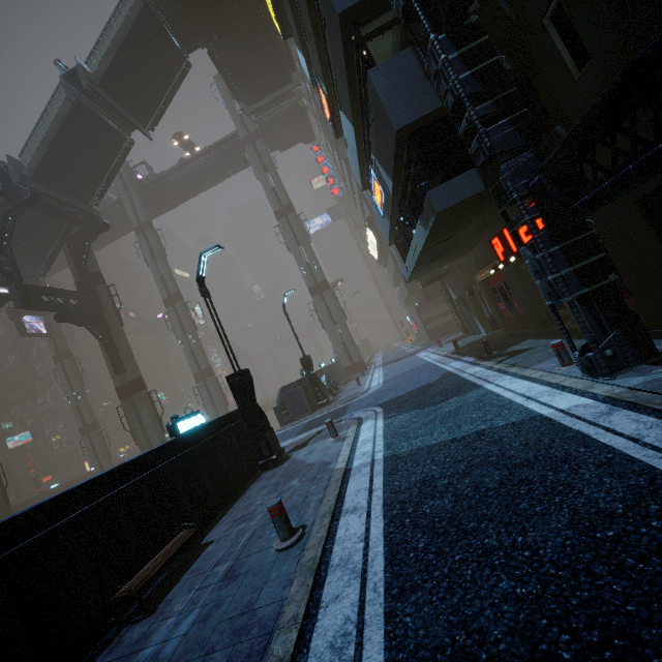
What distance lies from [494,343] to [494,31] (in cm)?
1019

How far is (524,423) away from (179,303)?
3726 centimetres

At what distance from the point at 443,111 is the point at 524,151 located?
2.36 m

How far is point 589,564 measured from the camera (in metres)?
2.45

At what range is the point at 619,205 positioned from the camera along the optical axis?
6312 mm

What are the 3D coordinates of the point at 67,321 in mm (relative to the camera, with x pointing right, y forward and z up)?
(-18031, 22672, 673)

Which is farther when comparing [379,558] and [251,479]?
[251,479]

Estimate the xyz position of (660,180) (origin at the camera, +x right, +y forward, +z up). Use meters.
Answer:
(5.34, 5.36, 2.44)

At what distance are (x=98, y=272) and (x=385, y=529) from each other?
30006mm

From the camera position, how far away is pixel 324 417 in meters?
14.9

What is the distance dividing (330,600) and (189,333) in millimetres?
36510

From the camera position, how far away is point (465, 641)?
2289mm

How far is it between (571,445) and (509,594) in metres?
2.33

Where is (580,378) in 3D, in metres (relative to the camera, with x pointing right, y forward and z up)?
(4.50, 5.96, -0.85)

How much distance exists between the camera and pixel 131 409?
25.2 m

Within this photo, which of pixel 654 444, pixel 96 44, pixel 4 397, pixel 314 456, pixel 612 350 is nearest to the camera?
pixel 654 444

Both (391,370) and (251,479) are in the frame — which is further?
(391,370)

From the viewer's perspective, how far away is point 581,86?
5957 mm

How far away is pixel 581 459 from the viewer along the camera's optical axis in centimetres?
370

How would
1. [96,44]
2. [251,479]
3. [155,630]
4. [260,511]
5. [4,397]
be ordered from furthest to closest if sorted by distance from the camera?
[4,397]
[96,44]
[251,479]
[260,511]
[155,630]

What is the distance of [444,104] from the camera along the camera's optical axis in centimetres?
642

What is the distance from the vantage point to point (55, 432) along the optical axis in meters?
60.9
